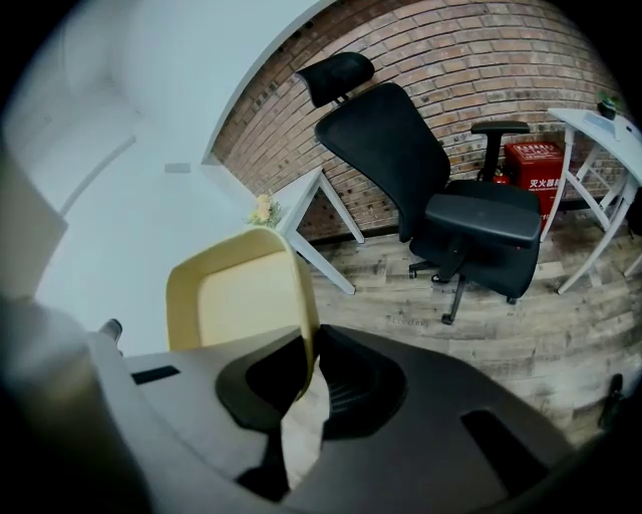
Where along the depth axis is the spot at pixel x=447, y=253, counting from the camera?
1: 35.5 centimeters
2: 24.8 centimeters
1
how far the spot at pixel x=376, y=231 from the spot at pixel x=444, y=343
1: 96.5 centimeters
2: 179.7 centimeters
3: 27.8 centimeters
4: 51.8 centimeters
1
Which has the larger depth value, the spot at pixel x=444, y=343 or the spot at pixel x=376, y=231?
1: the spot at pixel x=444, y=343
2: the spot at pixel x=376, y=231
2
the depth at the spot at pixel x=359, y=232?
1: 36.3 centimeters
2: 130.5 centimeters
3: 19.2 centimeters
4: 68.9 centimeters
2
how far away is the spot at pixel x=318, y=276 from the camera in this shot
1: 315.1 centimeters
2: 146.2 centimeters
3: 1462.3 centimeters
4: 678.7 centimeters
2
